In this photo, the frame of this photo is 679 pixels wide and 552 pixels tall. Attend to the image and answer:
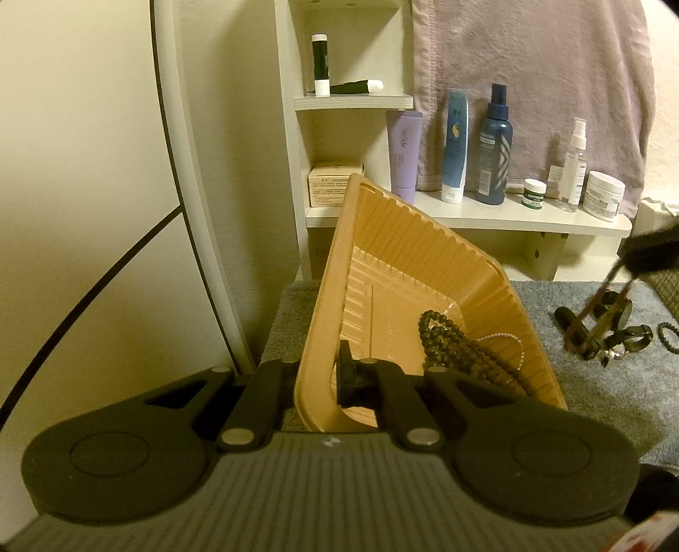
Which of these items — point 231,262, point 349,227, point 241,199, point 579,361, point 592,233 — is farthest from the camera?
point 231,262

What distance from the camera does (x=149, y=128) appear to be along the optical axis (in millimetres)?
314

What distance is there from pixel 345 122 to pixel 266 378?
370mm

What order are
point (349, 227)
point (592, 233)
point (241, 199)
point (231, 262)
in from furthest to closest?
point (231, 262), point (241, 199), point (592, 233), point (349, 227)

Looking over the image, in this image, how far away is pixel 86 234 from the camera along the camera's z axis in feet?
0.760

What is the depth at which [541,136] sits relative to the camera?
33.1 cm

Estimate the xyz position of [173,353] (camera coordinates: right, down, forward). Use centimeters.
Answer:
(-21.6, 11.2, 37.7)

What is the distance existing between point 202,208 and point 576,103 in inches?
22.11

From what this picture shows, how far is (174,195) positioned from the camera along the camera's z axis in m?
0.388

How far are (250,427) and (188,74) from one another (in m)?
0.468

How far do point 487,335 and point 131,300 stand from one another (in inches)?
15.23

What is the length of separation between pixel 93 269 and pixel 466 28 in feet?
1.619

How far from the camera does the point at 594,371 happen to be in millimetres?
233

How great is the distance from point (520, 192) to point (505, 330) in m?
0.219

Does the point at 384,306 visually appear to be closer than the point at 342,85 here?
Yes

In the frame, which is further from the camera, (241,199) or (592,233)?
(241,199)

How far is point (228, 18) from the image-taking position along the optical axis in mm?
306

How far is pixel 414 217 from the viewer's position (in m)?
0.323

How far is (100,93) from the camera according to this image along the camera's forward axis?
0.219 metres

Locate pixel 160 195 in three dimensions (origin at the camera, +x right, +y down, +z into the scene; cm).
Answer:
(-22.3, -9.7, 35.5)

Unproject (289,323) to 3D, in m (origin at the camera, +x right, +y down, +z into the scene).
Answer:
(-0.047, 0.057, 0.334)

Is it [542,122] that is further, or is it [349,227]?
[542,122]

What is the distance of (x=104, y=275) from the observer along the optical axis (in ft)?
0.846
